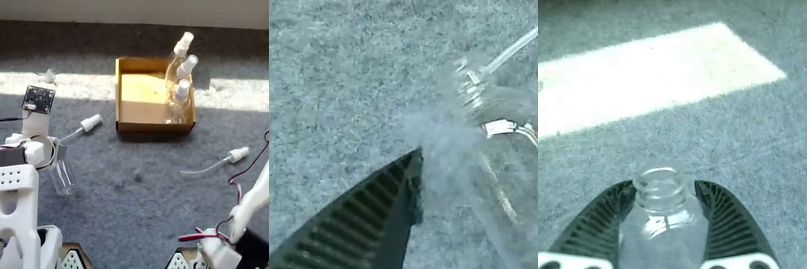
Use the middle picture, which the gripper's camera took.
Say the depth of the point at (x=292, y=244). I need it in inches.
3.9 inches

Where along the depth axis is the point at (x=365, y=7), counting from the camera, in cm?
19.2 centimetres

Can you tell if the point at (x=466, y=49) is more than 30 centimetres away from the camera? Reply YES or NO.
NO

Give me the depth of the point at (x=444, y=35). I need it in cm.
18.4 centimetres

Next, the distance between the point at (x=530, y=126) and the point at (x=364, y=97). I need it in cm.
6.9 centimetres

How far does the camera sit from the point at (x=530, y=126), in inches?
6.7 inches

